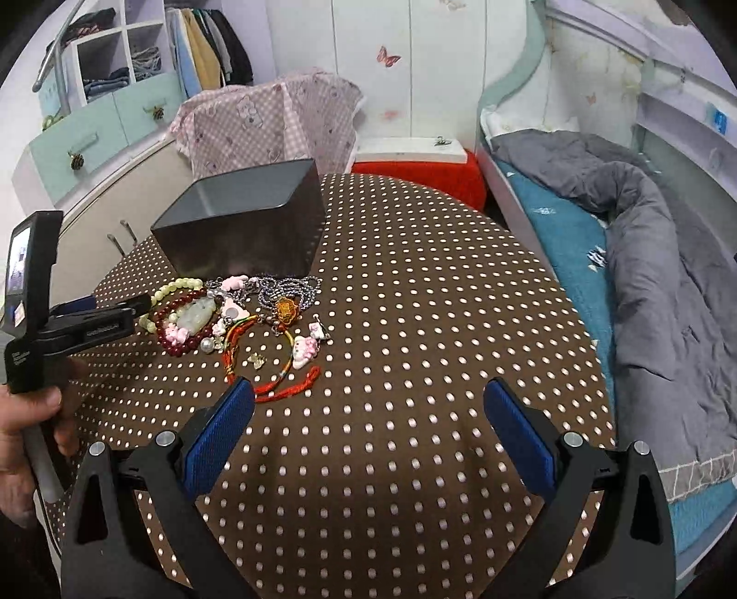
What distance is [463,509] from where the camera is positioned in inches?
4.33

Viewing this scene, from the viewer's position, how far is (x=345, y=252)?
247mm

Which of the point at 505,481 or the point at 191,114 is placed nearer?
the point at 505,481

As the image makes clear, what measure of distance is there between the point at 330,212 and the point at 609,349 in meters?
0.607

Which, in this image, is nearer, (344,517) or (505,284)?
(344,517)

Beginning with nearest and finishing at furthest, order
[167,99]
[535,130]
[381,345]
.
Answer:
1. [381,345]
2. [167,99]
3. [535,130]

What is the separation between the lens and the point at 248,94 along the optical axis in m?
0.712

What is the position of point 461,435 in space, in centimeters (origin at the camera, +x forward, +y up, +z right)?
(13.8, -7.3, 5.2)

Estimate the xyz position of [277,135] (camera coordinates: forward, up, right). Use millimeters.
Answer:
(813, 560, -302)

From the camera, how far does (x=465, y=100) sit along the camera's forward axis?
3.963ft

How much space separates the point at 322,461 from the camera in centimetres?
13.4

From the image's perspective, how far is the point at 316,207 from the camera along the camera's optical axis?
0.252 meters

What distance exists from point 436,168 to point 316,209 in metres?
1.178

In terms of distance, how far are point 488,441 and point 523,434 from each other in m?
0.070

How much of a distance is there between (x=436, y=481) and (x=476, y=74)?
1.704m

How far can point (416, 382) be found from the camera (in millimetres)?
162

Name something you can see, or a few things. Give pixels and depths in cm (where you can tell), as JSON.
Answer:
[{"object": "red box", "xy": [414, 174], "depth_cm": 126.9}, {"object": "red cord bracelet", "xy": [281, 382]}, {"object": "grey duvet", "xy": [658, 257]}]

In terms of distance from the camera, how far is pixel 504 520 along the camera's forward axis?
0.332ft
